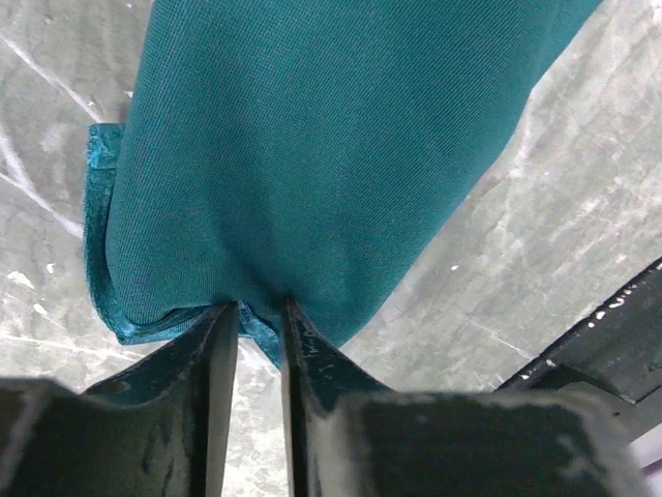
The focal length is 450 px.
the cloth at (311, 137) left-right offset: 15 mm right
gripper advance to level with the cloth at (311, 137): 15 mm
